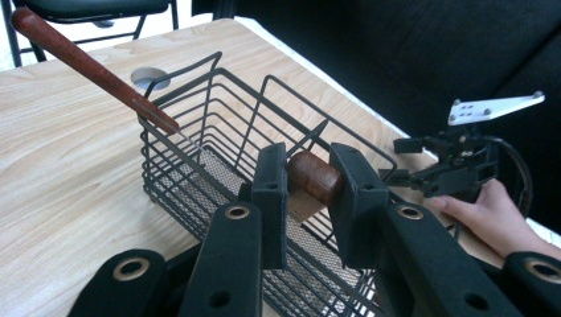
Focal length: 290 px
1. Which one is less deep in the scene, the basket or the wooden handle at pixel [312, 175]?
The wooden handle.
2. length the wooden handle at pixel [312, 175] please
1.9 centimeters.
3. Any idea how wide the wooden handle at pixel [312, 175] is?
1.1 centimeters.
